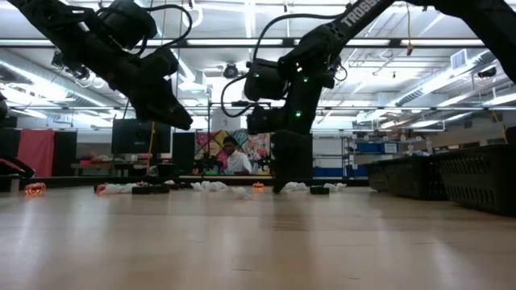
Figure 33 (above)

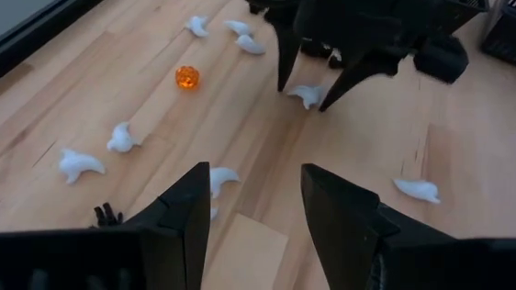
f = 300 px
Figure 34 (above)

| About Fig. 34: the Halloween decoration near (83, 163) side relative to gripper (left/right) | left |
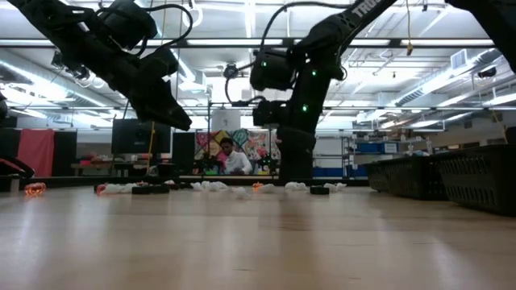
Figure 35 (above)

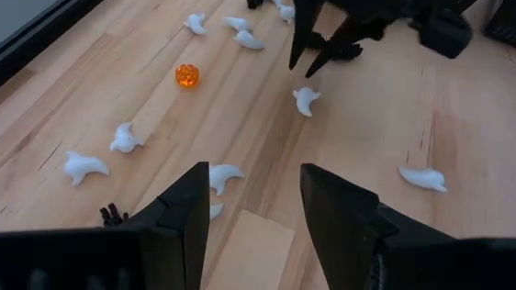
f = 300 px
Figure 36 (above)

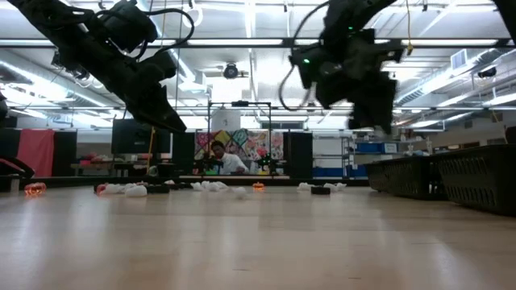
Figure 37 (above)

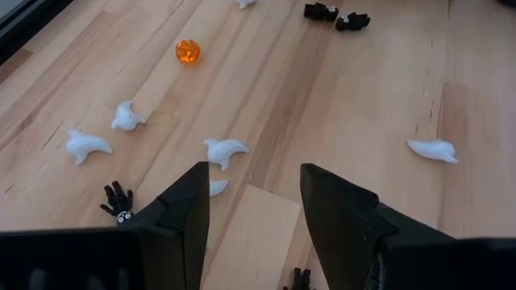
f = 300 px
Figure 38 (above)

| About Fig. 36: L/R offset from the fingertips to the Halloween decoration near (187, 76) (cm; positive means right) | -6.1 |
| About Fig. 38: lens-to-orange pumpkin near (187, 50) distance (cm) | 27.5 |
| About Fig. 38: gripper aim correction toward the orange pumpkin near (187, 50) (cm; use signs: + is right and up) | -6.0, +2.9 |
